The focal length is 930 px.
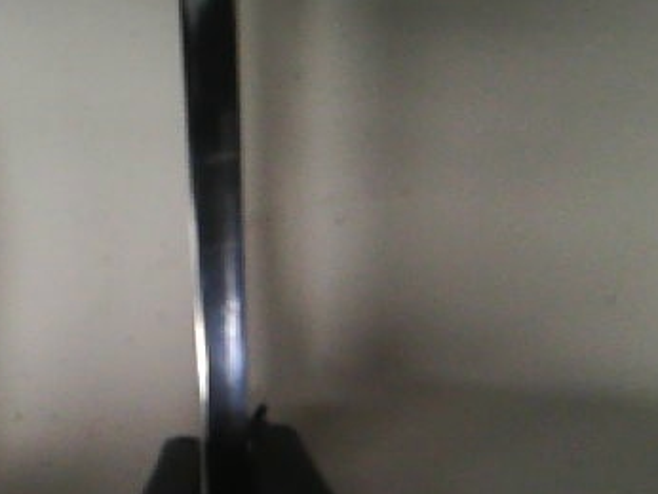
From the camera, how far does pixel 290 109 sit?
0.132 metres

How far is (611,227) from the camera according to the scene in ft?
0.442

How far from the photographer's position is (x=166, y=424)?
0.431 ft

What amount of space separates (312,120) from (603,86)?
0.130 ft

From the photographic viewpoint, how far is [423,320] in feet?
0.438

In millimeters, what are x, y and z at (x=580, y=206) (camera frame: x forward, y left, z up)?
(134, -34, 6)

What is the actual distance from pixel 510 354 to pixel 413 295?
1.5 cm

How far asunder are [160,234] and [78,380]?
0.024 meters

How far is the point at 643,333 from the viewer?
13.5 cm

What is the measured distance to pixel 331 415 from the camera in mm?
133

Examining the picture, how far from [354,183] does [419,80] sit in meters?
0.017

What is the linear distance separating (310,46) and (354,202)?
2.3 centimetres

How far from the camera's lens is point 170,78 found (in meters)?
0.131

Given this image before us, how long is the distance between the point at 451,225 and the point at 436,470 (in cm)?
3.4

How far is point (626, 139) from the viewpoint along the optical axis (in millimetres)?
135

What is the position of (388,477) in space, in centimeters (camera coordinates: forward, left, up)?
(13.3, -0.8, -3.2)

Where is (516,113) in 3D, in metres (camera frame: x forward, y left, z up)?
(0.134, -0.026, 0.018)

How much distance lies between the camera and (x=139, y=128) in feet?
0.429
